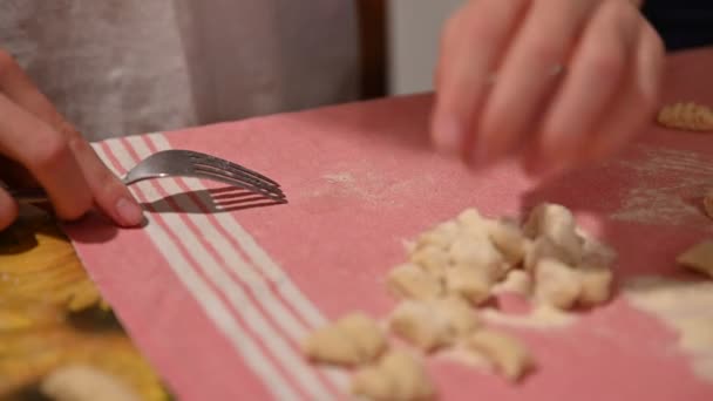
Could you tell me the width of the gnocchi piece located at <346, 341>? -> 1.7 centimeters.
3 centimeters wide hole, the piece of dough located at <433, 321> pass or not
(yes/no) -> Yes.
Please, the length of the piece of dough located at <433, 321>? -> 3.3 centimeters.
